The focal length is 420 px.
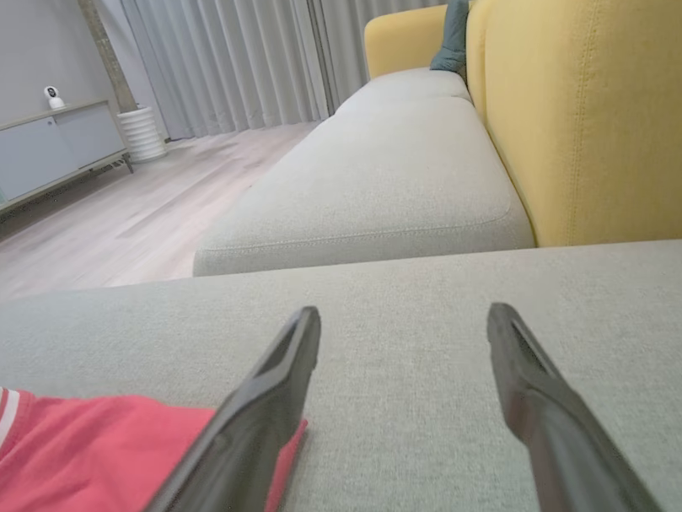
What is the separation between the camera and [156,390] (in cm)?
33.1

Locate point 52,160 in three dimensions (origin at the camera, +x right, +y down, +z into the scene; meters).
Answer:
(-1.628, -0.536, 2.591)

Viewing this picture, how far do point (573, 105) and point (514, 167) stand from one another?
304mm

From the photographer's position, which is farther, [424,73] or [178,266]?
[424,73]

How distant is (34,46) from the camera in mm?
2955

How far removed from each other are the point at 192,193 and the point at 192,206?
0.875 ft

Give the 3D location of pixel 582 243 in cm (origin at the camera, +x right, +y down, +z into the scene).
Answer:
(32.4, -1.8, 52.3)

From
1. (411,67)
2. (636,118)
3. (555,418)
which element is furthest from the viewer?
(411,67)

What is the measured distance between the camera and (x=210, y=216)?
1.99m

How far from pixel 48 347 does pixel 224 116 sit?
392.8cm

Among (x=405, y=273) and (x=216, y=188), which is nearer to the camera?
(x=405, y=273)

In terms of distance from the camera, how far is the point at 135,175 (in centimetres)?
309.1

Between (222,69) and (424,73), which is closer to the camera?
(424,73)

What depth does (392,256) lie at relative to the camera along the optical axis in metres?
0.62

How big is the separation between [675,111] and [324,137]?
0.89 metres

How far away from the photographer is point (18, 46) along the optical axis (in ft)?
9.36

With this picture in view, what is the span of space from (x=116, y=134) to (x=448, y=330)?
131.33 inches

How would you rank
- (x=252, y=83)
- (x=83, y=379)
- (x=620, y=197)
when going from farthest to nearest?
(x=252, y=83) → (x=620, y=197) → (x=83, y=379)

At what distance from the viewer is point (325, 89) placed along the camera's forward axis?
3.71 meters

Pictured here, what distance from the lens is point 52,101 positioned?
2970mm

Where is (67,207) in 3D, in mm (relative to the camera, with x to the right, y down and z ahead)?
(-1584, -275, 2643)

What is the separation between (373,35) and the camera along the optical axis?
2.67 metres

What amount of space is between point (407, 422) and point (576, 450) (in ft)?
0.65
